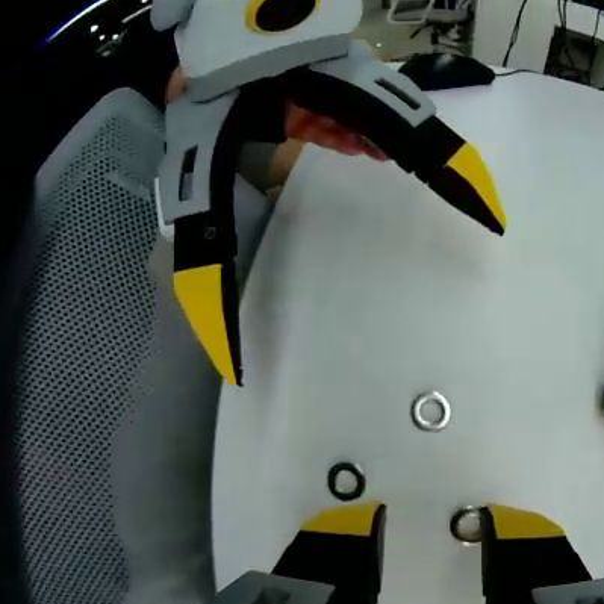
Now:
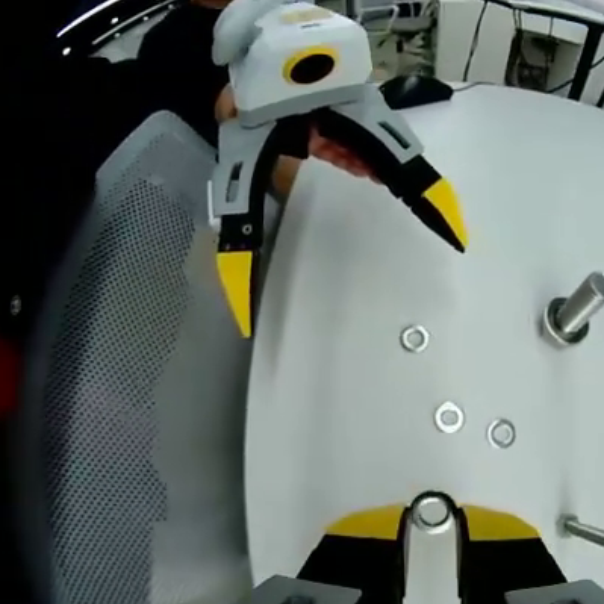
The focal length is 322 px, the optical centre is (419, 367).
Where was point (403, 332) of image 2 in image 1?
[412, 398]
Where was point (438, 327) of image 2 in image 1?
[462, 395]
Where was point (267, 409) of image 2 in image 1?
[232, 479]
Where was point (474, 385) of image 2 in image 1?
[503, 480]
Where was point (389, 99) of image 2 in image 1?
[416, 76]
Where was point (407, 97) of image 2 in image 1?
[441, 76]
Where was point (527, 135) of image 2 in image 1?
[582, 133]
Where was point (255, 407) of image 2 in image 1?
[218, 474]
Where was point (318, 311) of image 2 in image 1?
[299, 354]
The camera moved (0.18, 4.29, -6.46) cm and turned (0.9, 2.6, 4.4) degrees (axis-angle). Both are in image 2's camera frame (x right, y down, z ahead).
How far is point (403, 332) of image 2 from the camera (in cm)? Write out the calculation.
Match in image 1: (412, 398)
Lens distortion: small
Without the rotation = (412, 398) rotated by (-0.9, -2.6, -4.4) degrees = (400, 404)
Disparity in y = 404 − 332 = 72 px
Pixels from centre = 404 − 367 = 37 px
Depth = (focal length × move down − pixels from centre × move ahead) ÷ disparity = (322 × 4.29 − 37 × (-6.46)) ÷ 72 = (1381.38 − (-239.02)) ÷ 72 = 1620.4 ÷ 72 = 22.5 cm
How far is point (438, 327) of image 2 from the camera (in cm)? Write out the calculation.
Match in image 1: (462, 395)
Lens distortion: small
Without the rotation = (462, 395) rotated by (-0.9, -2.6, -4.4) degrees = (449, 397)
Disparity in y = 397 − 327 = 70 px
Pixels from centre = 397 − 367 = 30 px
Depth = (focal length × move down − pixels from centre × move ahead) ÷ disparity = (322 × 4.29 − 30 × (-6.46)) ÷ 70 = (1381.38 − (-193.8)) ÷ 70 = 1575.18 ÷ 70 = 22.5 cm
